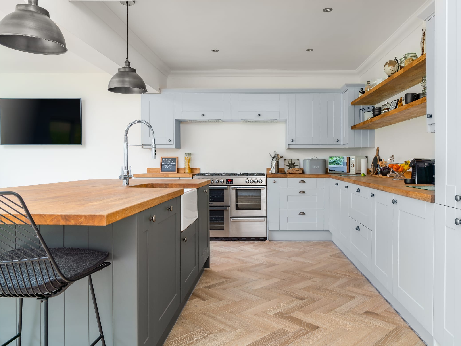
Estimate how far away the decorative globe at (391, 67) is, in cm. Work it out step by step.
Opposite edges: (390, 59), (390, 76)
True size ~ 16.5 cm
Size in the image = 76 - 59 = 17 px
Focal length ~ 290 px
Depth = focal length * true size / size in the image = 290 * 16.5 / 17 = 281.5 cm
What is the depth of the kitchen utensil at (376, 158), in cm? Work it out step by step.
Opposite edges: (377, 146), (374, 174)
True size ~ 38.1 cm
Size in the image = sqrt((377 - 374)**2 + (174 - 146)**2) = 28 px
Depth = focal length * true size / size in the image = 290 * 38.1 / 28 = 394.6 cm
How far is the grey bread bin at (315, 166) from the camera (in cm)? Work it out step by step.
Opposite edges: (303, 165), (325, 165)
True size ~ 33.5 cm
Size in the image = 325 - 303 = 22 px
Depth = focal length * true size / size in the image = 290 * 33.5 / 22 = 441.6 cm
